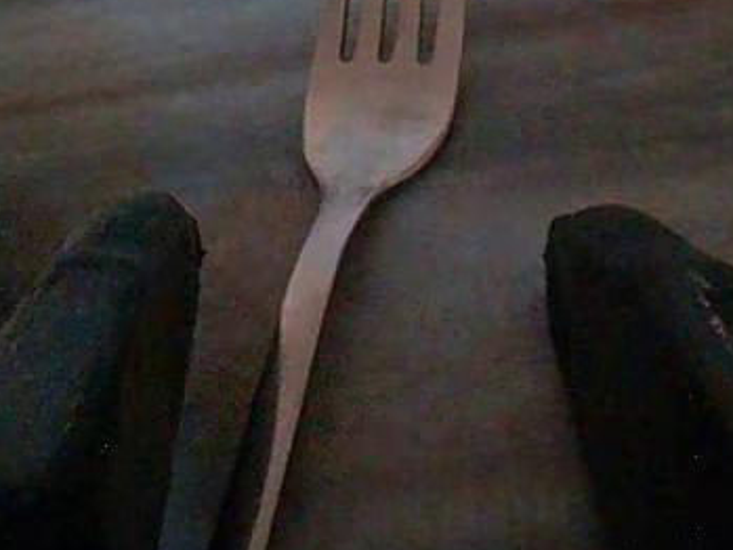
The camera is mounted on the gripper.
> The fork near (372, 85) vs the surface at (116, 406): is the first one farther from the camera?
yes
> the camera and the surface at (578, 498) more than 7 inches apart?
no
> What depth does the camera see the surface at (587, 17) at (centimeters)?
12.2 centimeters
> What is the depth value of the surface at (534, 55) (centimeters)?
12.0 centimeters
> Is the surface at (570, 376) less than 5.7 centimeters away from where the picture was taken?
no
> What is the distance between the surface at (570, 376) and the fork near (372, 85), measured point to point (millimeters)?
51 millimeters
